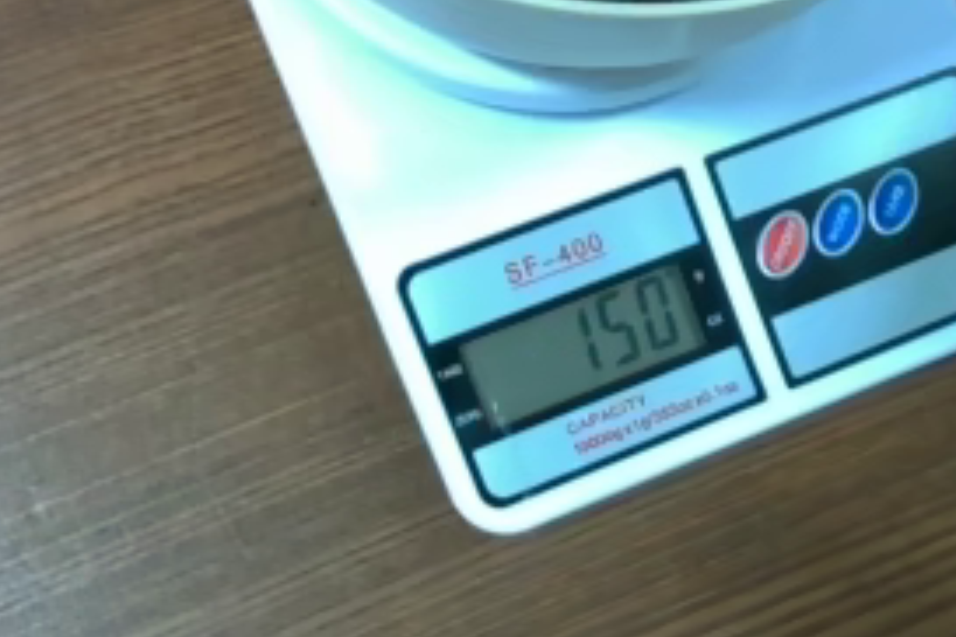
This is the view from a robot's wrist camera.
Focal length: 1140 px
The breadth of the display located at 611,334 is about 2 centimeters.
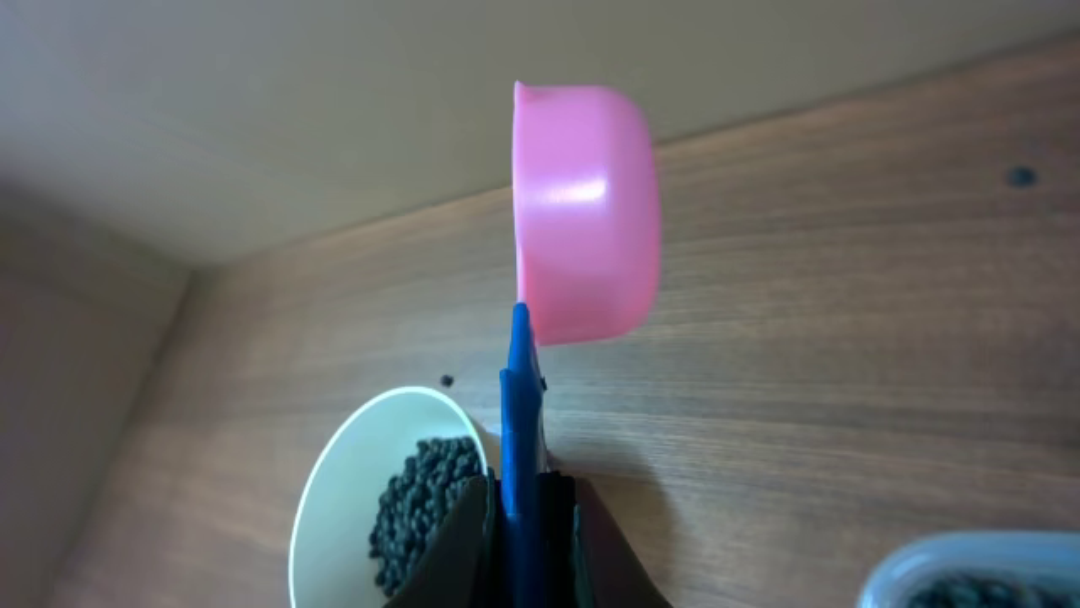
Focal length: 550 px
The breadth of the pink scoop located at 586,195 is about 3 centimeters.
